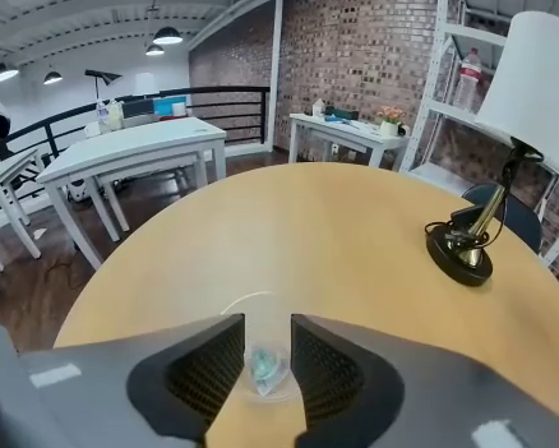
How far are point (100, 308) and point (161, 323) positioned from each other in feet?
0.288

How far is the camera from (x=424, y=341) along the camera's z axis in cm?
17.1

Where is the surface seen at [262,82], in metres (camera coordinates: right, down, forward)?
(-0.266, -2.356, 2.761)

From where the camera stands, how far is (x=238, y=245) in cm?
27.4

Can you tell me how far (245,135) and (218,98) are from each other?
1200 millimetres

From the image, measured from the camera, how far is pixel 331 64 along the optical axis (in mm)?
1756

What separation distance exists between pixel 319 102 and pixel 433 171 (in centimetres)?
99.3

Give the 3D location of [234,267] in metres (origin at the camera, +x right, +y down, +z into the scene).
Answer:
(-0.059, 0.057, 0.243)

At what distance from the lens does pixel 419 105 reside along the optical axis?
129.6cm

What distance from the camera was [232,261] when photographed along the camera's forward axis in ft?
0.823

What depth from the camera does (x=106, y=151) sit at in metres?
0.576

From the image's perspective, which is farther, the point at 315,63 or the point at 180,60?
the point at 180,60

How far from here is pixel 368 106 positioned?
5.460 ft

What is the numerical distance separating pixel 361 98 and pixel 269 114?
4.821 feet

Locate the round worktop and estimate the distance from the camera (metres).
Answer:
(349, 231), 0.317 metres

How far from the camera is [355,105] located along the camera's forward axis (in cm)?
176.5

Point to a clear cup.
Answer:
(267, 343)

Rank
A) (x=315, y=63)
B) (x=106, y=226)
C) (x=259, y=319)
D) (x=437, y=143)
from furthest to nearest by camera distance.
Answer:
(x=315, y=63) > (x=437, y=143) > (x=106, y=226) > (x=259, y=319)

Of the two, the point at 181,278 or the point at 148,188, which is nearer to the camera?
the point at 181,278
